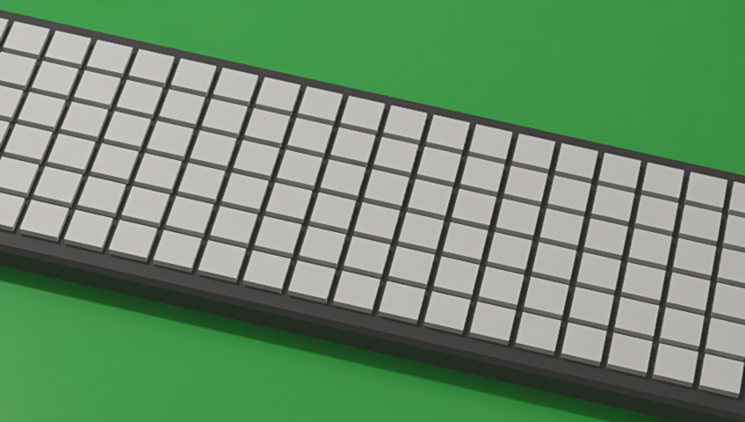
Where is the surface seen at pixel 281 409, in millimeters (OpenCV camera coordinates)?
(-37, 80, 979)

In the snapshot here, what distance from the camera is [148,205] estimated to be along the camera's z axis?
1017mm

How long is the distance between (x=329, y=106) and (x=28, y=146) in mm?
131

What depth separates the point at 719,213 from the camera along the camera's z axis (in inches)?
40.95

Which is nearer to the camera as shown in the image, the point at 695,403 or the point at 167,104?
the point at 695,403

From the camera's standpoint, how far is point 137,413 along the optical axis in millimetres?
972

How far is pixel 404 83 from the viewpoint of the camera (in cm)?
109.6

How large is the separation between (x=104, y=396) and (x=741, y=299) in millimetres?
265

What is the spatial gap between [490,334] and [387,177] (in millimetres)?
91

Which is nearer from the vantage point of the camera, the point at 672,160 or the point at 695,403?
the point at 695,403

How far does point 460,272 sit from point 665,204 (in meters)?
0.099

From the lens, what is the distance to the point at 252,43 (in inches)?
43.48

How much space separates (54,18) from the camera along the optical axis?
1104mm

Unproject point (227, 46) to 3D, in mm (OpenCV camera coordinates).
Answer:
(-66, -74, 1102)

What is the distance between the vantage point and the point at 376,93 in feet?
3.514

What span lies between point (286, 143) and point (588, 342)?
0.160 meters

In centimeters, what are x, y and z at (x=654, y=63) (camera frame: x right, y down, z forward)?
(12.9, -6.7, 111.7)

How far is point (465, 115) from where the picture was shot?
1067 mm

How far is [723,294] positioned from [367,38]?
0.695ft

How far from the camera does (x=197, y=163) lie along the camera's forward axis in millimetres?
1037
